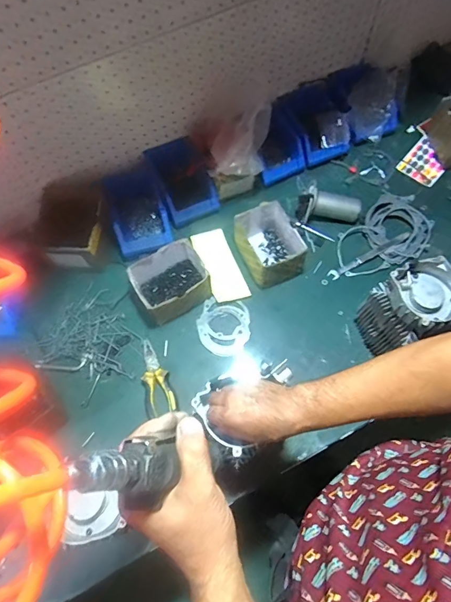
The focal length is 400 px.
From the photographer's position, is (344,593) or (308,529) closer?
(344,593)

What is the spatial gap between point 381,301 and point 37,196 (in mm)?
749

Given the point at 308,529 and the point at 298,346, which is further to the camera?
the point at 298,346

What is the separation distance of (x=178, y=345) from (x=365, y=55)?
0.870m

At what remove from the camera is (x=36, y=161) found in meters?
0.838

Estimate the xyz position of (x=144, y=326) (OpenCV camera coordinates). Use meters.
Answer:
(-0.175, 0.057, 0.856)

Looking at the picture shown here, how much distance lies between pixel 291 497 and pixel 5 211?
1.119 metres

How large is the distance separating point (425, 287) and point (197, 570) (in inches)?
22.89

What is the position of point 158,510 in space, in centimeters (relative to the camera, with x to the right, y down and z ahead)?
(-5.3, 16.5, 30.2)

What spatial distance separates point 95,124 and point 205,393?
0.597 meters

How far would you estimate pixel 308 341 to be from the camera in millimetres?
846

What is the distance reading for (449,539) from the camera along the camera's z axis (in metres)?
0.236

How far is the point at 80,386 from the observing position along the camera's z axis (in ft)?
2.639

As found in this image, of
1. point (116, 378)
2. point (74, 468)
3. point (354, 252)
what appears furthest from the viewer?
point (354, 252)

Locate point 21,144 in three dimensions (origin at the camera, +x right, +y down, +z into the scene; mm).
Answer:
(-393, -299, 788)

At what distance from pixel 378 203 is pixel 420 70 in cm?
58.5

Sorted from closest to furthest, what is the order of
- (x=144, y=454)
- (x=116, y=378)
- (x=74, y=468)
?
1. (x=74, y=468)
2. (x=144, y=454)
3. (x=116, y=378)

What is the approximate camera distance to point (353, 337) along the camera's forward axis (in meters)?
0.848

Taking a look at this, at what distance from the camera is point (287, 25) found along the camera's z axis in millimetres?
854

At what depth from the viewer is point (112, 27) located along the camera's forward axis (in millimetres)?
700

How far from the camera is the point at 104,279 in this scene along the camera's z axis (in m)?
0.904

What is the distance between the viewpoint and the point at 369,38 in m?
1.054
